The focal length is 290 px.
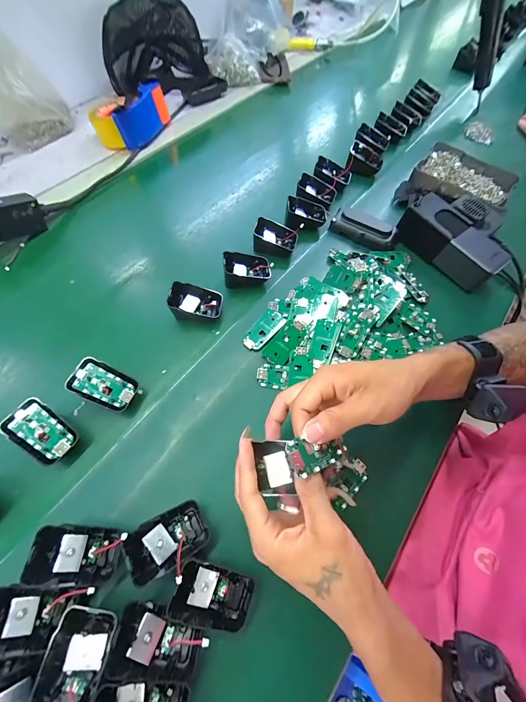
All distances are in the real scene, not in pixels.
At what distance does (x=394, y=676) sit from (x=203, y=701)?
15.9 cm

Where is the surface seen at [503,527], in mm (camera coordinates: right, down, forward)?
(255, 187, 303)

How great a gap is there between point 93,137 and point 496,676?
3.111 ft

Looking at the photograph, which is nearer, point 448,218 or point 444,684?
point 444,684

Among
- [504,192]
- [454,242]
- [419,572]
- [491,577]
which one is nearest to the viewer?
[491,577]

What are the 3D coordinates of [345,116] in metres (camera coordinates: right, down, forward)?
(0.198, -0.562, 0.686)

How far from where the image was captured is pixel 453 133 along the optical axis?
66.4 centimetres

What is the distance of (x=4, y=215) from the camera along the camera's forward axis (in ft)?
1.410

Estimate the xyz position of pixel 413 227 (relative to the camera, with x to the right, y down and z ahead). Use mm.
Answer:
(233, -191, 443)

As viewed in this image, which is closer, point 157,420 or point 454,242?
point 157,420

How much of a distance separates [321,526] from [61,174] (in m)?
0.723

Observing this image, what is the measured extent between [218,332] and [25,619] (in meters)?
0.323

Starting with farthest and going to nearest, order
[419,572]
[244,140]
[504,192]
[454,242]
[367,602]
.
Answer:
[244,140], [504,192], [454,242], [419,572], [367,602]

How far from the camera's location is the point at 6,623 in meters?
0.233

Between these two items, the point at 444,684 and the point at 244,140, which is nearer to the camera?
the point at 444,684

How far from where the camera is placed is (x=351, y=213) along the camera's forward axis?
0.462 metres

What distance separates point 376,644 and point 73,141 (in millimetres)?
908

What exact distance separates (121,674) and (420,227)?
58.9 cm

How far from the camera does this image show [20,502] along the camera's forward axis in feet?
1.002

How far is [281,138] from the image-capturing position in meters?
0.865

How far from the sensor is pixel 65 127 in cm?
60.8

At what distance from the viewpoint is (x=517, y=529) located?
0.287 metres

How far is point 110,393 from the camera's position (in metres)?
0.330
